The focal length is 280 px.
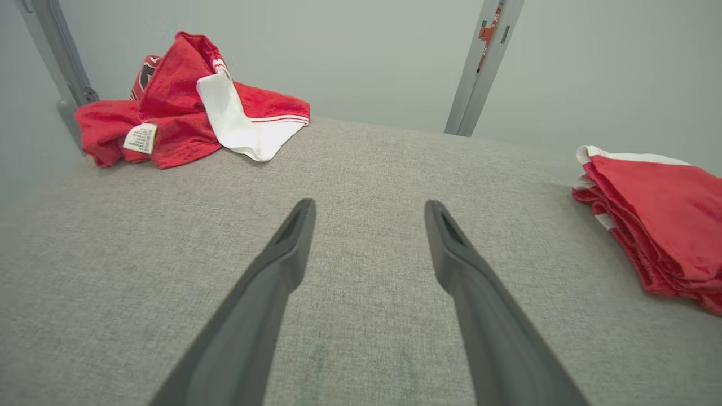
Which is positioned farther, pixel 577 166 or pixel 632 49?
pixel 632 49

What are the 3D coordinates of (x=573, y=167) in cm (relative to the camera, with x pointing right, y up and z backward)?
(28.5, 3.5, -36.3)

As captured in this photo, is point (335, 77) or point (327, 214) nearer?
point (327, 214)

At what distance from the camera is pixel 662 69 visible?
58.3 cm

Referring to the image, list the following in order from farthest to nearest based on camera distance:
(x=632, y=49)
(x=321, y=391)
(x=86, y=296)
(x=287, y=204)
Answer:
1. (x=632, y=49)
2. (x=287, y=204)
3. (x=86, y=296)
4. (x=321, y=391)

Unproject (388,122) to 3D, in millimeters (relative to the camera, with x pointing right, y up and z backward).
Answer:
(72, 187, -718)

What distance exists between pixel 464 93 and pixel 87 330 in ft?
2.394

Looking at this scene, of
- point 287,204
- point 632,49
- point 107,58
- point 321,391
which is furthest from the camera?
point 107,58

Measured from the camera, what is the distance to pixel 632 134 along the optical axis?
67.9 cm

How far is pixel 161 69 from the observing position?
257 millimetres

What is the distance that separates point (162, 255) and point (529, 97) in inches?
30.09

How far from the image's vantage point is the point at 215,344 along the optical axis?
55 mm

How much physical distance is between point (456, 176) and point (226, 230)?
0.232 meters

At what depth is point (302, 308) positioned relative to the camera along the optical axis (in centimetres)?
17.0

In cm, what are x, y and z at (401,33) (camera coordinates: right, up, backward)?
(8.8, 34.9, -59.6)

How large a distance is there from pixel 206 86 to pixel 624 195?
0.393 metres

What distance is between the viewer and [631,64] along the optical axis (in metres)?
0.585

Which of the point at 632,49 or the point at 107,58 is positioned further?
the point at 107,58

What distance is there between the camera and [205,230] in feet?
0.685

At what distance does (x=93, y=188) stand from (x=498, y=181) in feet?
1.316

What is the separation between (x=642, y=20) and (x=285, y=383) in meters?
0.869

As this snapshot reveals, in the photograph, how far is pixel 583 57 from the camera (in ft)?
1.933

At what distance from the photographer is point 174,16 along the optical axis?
606 mm
